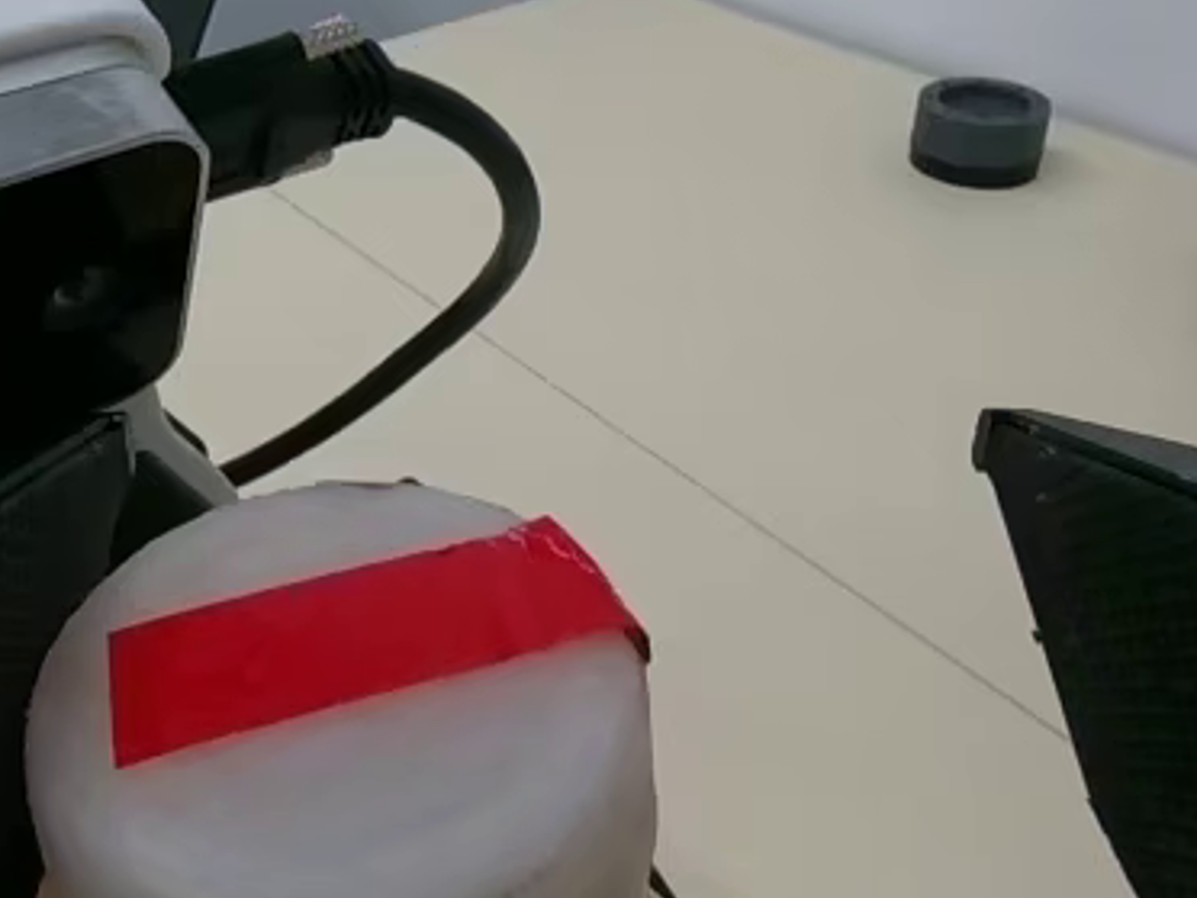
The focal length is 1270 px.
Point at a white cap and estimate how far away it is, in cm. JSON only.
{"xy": [349, 751], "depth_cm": 7.8}
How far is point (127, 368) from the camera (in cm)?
12.7
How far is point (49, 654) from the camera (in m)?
0.085
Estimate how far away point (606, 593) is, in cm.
8.9
